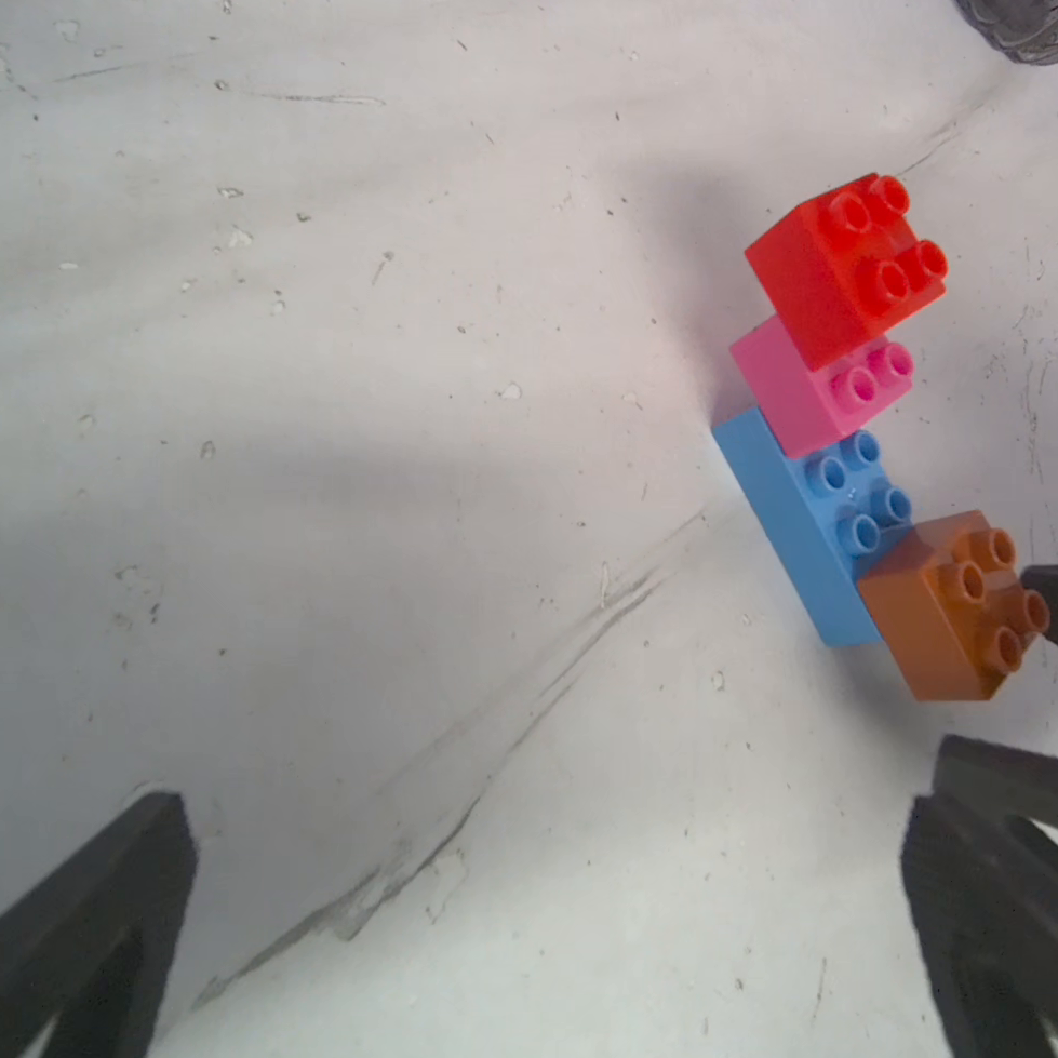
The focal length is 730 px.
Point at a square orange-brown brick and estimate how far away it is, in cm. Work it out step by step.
Pixel: (960, 618)
Opposite edges: (889, 645), (1018, 576)
Size in the image = √((1018 - 889)² + (645 - 576)²) = 146 px
Real size ≈ 3.5 cm
Depth = focal length × real size / size in the image = 730 × 3.5 / 146 = 17.5 cm
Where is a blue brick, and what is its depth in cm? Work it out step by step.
Pixel: (830, 506)
Opposite edges: (772, 547), (891, 484)
Size in the image = √((891 - 772)² + (547 - 484)²) = 135 px
Real size ≈ 3.5 cm
Depth = focal length × real size / size in the image = 730 × 3.5 / 135 = 18.9 cm
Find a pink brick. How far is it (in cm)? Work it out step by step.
Pixel: (816, 407)
Opposite edges: (757, 404), (881, 338)
Size in the image = √((881 - 757)² + (404 - 338)²) = 140 px
Real size ≈ 3.3 cm
Depth = focal length × real size / size in the image = 730 × 3.3 / 140 = 17.2 cm
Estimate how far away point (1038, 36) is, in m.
0.35
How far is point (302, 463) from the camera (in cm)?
15.1
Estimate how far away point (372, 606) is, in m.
0.15
